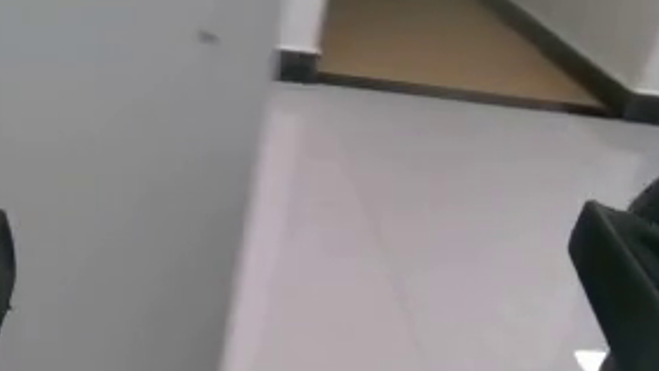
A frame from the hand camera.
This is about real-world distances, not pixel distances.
Question: how far between pixel column 623, row 96 and pixel column 367, row 251
Answer: Roughly 0.94 m.

Question: So how far away from us is pixel column 351, row 242 in this picture?
Answer: Close to 1.22 m.

Question: Is pixel column 602, row 144 less than 1.3 m away from where the picture was taken?
Answer: No.

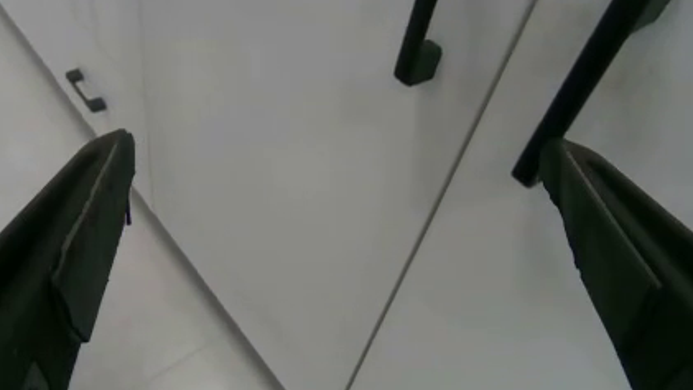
Question: how far between pixel column 517, row 157 and pixel column 130, row 25
Answer: Roughly 0.45 m.

Question: So how far away from us is pixel column 274, row 180 in this picture?
Answer: Close to 0.44 m.

Question: Is pixel column 374, row 145 less than 0.2 m away from where the picture was taken?
Answer: No.

